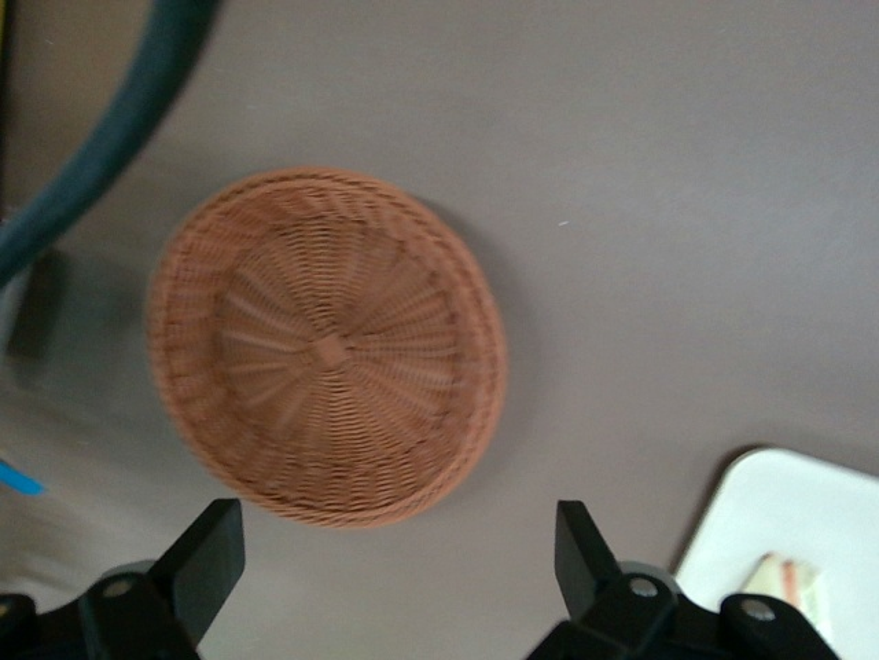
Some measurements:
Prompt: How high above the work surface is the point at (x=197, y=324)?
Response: Measured up from the work surface, the point at (x=197, y=324) is at 1.1 inches.

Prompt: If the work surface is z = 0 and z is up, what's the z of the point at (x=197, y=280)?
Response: The point at (x=197, y=280) is 1.3 inches above the work surface.

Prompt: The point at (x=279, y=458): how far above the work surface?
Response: Measured up from the work surface, the point at (x=279, y=458) is at 0.9 inches.

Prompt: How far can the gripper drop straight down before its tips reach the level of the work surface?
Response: The tool tip's height over the work surface is 11.4 inches.

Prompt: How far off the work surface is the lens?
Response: The camera is 17.0 inches above the work surface.

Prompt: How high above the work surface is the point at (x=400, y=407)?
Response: The point at (x=400, y=407) is 0.6 inches above the work surface.

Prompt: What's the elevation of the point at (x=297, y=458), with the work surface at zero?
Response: Measured up from the work surface, the point at (x=297, y=458) is at 0.7 inches.

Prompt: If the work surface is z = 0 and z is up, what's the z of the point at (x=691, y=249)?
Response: Relative to the work surface, the height of the point at (x=691, y=249) is 0.0 inches.

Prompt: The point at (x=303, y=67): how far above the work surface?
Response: The point at (x=303, y=67) is 0.0 inches above the work surface.

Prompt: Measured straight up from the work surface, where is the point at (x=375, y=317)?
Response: Relative to the work surface, the height of the point at (x=375, y=317) is 0.6 inches.

